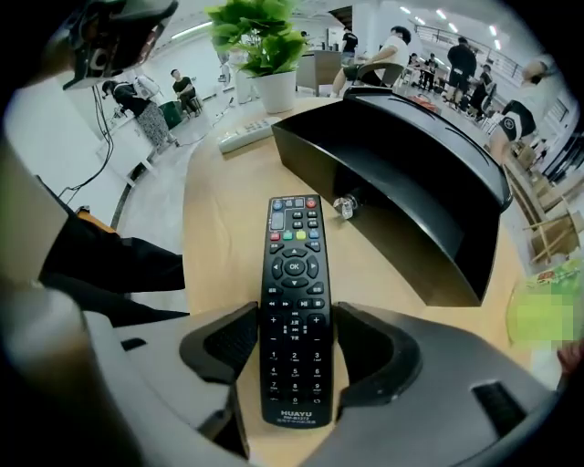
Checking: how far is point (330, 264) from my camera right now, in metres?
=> 0.120
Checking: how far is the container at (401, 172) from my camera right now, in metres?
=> 0.141
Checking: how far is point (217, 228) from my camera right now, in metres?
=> 0.150
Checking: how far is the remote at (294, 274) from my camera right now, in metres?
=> 0.106
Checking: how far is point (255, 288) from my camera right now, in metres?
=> 0.118
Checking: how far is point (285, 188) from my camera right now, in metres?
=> 0.164
